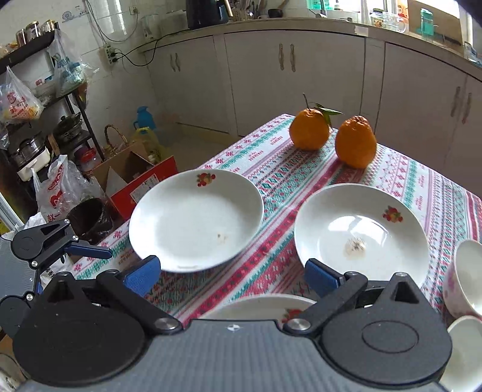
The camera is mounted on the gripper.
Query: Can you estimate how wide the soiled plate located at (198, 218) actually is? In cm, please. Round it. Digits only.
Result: 17
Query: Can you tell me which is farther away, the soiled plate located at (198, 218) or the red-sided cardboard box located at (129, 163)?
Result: red-sided cardboard box
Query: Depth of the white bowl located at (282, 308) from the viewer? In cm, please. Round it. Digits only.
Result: 19
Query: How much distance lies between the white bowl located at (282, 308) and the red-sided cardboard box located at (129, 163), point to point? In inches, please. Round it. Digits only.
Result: 42
